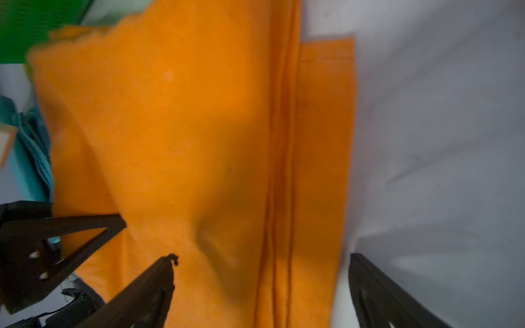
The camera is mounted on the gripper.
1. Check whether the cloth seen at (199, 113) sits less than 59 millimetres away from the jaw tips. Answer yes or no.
no
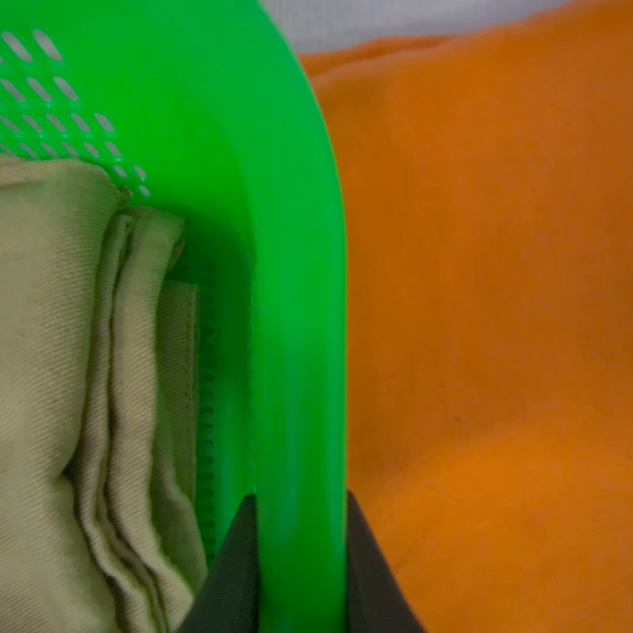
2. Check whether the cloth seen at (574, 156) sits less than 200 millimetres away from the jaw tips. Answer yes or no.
yes
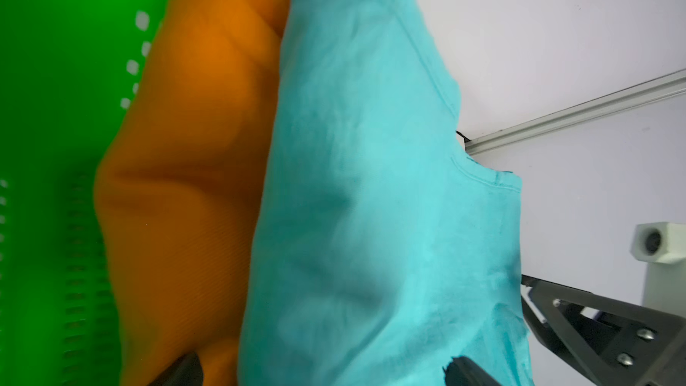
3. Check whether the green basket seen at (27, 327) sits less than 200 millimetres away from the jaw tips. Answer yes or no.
yes
